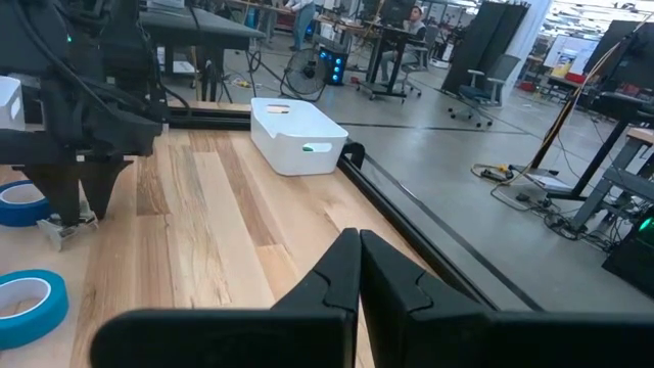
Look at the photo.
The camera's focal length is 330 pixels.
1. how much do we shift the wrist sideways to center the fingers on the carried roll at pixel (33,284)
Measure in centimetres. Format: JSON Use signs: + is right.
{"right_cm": -26.7}
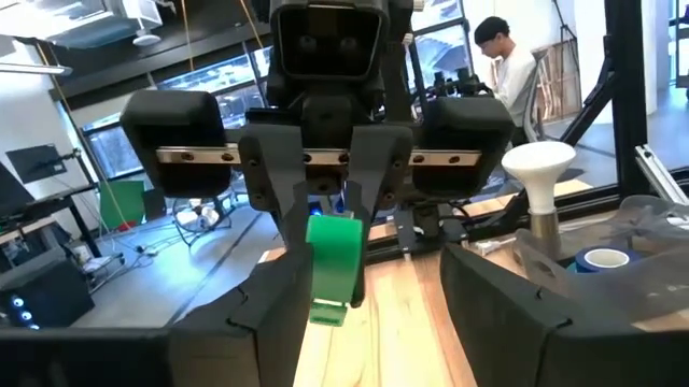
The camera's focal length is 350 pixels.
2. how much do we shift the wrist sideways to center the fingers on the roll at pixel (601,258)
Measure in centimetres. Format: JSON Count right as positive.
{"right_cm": 29.5}
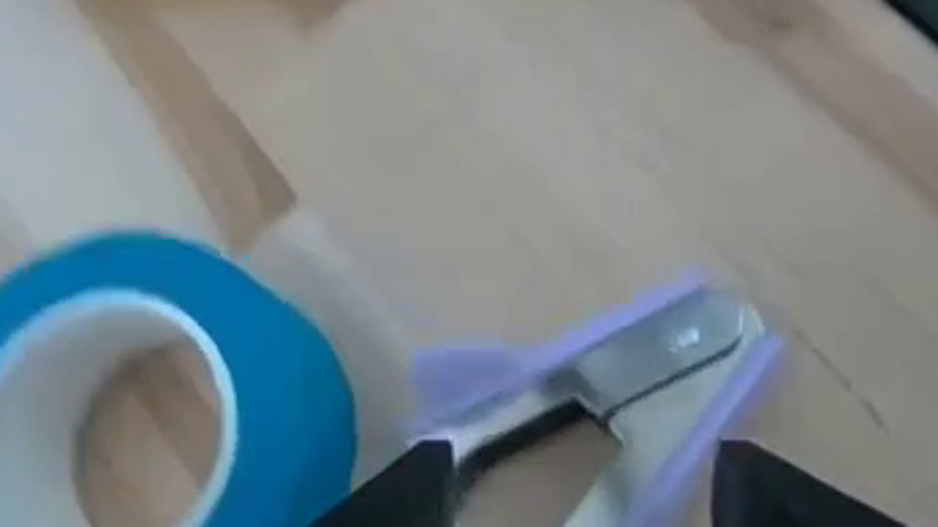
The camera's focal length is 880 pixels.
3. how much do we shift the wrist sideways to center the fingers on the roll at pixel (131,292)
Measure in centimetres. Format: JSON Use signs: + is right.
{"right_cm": -6.6}
